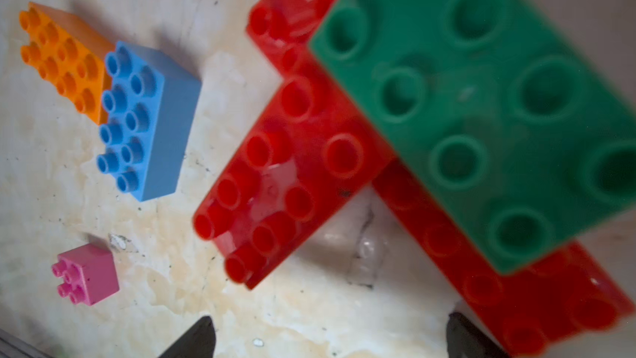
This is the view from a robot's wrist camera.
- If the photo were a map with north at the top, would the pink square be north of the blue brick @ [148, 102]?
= no
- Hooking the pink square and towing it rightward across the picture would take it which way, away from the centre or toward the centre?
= toward the centre
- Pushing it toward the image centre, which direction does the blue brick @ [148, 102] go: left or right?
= right
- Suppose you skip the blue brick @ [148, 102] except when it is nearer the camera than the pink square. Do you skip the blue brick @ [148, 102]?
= no
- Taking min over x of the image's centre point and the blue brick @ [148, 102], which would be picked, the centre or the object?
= the object
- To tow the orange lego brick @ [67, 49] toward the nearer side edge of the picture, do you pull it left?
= yes
